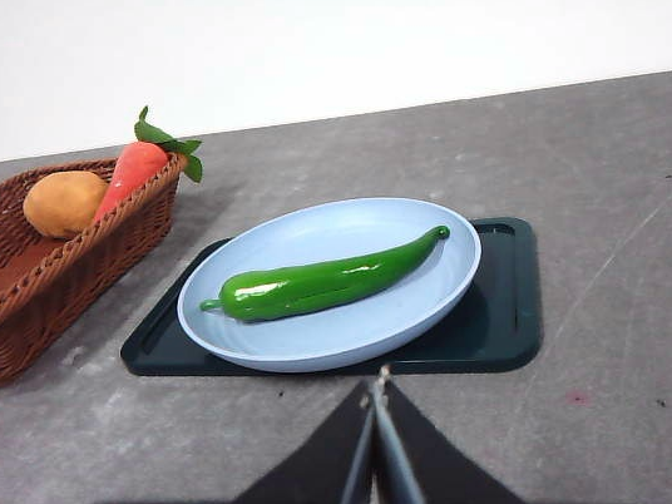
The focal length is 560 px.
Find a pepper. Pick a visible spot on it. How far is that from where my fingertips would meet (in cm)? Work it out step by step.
Where the fingertips would meet: pixel (379, 421), depth ≈ 12.3 cm
Pepper: pixel (320, 281), depth ≈ 36.2 cm
Ahead = object depth - fingertip depth = 36.2 - 12.3 = 23.9 cm
Right of the fingertips ≈ -3.6 cm
Down from the fingertips ≈ -3.2 cm
Total distance = √(ahead² + right² + down²) = √(23.9² + (-3.6)² + (-3.2)²) = 24.4 cm
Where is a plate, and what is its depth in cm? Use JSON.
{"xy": [434, 287], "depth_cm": 36.8}
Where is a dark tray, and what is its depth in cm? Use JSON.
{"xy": [509, 300], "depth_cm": 34.8}
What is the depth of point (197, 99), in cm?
77.4
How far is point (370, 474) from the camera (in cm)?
11.5
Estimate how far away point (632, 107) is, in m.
0.583
